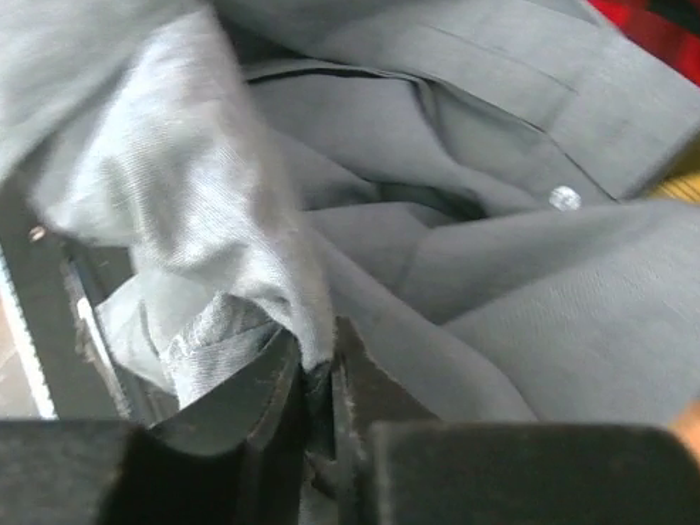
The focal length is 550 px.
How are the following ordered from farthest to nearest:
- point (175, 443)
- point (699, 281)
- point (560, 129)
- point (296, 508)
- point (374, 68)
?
point (374, 68), point (560, 129), point (699, 281), point (296, 508), point (175, 443)

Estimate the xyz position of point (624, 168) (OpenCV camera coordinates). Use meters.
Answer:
(0.124, -0.043, 0.249)

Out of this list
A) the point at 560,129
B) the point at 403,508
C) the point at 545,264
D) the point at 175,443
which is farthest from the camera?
the point at 560,129

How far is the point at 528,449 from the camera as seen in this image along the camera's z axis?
0.111 ft

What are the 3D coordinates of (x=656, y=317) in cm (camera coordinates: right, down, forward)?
(11.4, 2.0, 20.5)

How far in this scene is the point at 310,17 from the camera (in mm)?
305

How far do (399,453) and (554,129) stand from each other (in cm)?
26.7

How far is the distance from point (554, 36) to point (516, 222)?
0.331 ft

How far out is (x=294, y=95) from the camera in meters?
0.325

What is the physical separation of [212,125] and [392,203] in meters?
0.160

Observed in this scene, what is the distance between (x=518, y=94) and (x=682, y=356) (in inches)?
5.59

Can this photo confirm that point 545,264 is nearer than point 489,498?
No

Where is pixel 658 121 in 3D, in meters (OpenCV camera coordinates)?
(0.134, -0.061, 0.238)

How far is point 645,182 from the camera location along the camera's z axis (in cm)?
24.6

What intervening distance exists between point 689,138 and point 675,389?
10.6 centimetres

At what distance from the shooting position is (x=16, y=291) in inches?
15.82

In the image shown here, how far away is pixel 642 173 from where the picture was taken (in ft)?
0.797

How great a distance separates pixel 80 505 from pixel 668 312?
0.715 feet

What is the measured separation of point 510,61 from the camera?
0.897 ft

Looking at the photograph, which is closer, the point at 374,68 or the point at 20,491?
the point at 20,491

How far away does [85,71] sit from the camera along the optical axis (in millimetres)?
126

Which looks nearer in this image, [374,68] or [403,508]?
[403,508]

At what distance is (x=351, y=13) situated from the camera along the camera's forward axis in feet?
0.990
